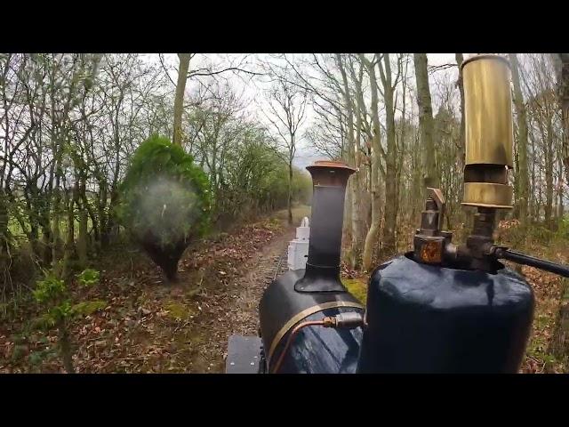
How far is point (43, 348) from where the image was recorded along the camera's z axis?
2188mm

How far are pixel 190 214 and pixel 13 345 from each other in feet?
5.13

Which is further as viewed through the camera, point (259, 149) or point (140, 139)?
point (259, 149)

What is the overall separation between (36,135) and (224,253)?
101 inches

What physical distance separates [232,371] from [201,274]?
195 cm

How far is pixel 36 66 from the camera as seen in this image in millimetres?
2447

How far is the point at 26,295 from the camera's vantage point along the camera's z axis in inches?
90.5

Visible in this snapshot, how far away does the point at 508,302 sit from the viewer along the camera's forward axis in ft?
1.79

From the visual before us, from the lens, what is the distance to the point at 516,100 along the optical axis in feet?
12.1

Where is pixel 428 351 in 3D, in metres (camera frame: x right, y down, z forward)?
(0.25, 0.24, 0.58)

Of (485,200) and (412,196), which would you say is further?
(412,196)

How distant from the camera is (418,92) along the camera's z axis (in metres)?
2.74

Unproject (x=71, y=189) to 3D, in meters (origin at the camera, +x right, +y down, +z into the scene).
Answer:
(-1.79, -0.20, 2.81)

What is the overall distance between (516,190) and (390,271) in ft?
12.4

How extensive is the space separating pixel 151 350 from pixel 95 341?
40 cm

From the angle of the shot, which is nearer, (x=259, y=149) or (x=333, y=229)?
(x=333, y=229)

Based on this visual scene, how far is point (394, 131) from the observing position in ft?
14.5

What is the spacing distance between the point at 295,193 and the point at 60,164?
17.4ft

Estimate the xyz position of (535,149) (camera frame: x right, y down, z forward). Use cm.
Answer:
(311, -80, 414)

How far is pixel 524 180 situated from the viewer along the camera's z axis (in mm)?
3891

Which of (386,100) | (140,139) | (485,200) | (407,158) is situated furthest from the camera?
(407,158)

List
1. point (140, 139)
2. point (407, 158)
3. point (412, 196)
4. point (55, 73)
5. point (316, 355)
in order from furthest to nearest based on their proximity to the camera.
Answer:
point (407, 158) → point (412, 196) → point (140, 139) → point (55, 73) → point (316, 355)

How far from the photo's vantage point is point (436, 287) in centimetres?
57
